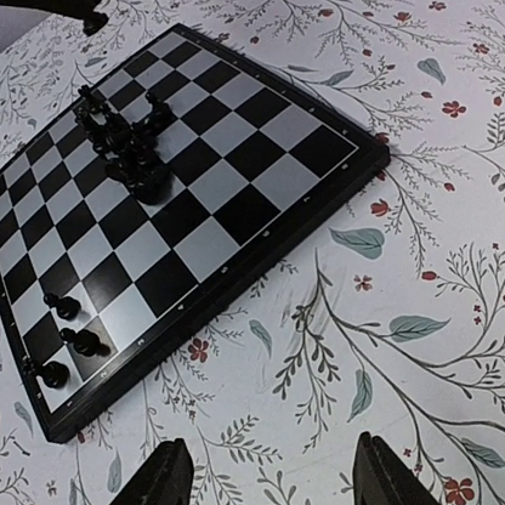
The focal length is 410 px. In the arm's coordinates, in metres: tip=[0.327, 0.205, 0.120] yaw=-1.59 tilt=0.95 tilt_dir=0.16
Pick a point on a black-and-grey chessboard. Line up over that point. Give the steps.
Black-and-grey chessboard: at (264, 160)
Going straight down, the gripper lands at: (325, 451)
Gap right in the picture ≈ -0.025 m
Gap up in the picture ≈ 0.176 m
Picture right, in the arm's axes = (cos(yaw), sin(yaw)) = (cos(-1.59), sin(-1.59)) = (-0.019, -1.000)
Picture up, in the arm's axes = (-sin(yaw), cos(yaw)) = (1.000, -0.019)
Move = gap right × picture right + gap up × picture up = -0.025 × (-0.019, -1.000) + 0.176 × (1.000, -0.019) = (0.176, 0.022) m
Target = tip + move = (0.327, 0.205) + (0.176, 0.022) = (0.503, 0.227) m
Distance to move = √(0.176² + 0.022²) = 0.177 m
Lined up already (within 0.02 m)? 0.177 ≥ 0.02, so no
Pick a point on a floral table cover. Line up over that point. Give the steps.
Floral table cover: at (460, 318)
Going straight down, the gripper lands at: (325, 451)
Gap right in the picture ≈ 0.078 m
Gap up in the picture ≈ 0.062 m
Picture right, in the arm's axes = (cos(yaw), sin(yaw)) = (cos(-1.59), sin(-1.59)) = (-0.019, -1.000)
Picture up, in the arm's axes = (-sin(yaw), cos(yaw)) = (1.000, -0.019)
Move = gap right × picture right + gap up × picture up = 0.078 × (-0.019, -1.000) + 0.062 × (1.000, -0.019) = (0.061, -0.079) m
Target = tip + move = (0.327, 0.205) + (0.061, -0.079) = (0.388, 0.126) m
Distance to move = √(0.061² + (-0.079)²) = 0.100 m
Lined up already (within 0.02 m)? 0.100 ≥ 0.02, so no
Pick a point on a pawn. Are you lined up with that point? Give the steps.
Pawn: at (85, 342)
Going straight down, the gripper lands at: (325, 451)
Gap right in the picture ≈ -0.138 m
Gap up in the picture ≈ 0.060 m
Picture right, in the arm's axes = (cos(yaw), sin(yaw)) = (cos(-1.59), sin(-1.59)) = (-0.019, -1.000)
Picture up, in the arm's axes = (-sin(yaw), cos(yaw)) = (1.000, -0.019)
Move = gap right × picture right + gap up × picture up = -0.138 × (-0.019, -1.000) + 0.060 × (1.000, -0.019) = (0.063, 0.137) m
Target = tip + move = (0.327, 0.205) + (0.063, 0.137) = (0.390, 0.342) m
Distance to move = √(0.063² + 0.137²) = 0.151 m
Lined up (within 0.02 m)? 0.151 ≥ 0.02, so no
